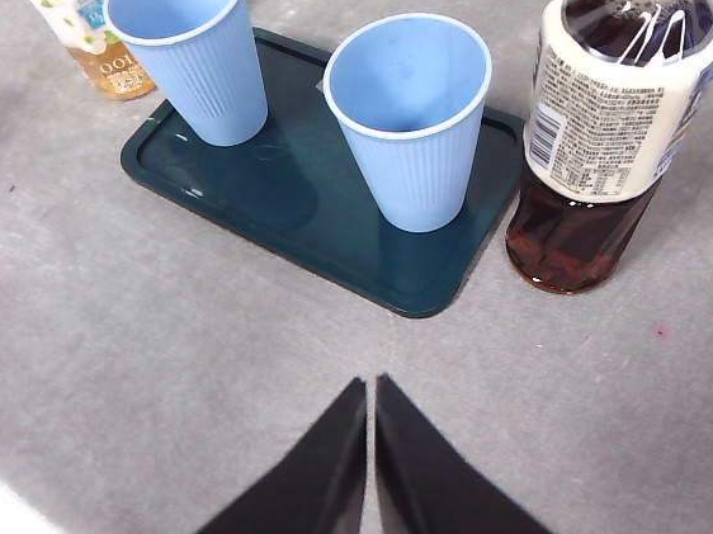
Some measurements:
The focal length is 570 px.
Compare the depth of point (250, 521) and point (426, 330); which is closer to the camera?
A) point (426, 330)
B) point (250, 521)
B) point (250, 521)
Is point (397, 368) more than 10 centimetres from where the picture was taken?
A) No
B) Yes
B) Yes
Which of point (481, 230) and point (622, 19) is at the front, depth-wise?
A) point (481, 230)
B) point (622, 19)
B) point (622, 19)
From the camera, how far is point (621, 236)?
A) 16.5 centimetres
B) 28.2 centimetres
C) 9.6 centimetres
B) 28.2 centimetres
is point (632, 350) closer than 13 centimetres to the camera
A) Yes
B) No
B) No
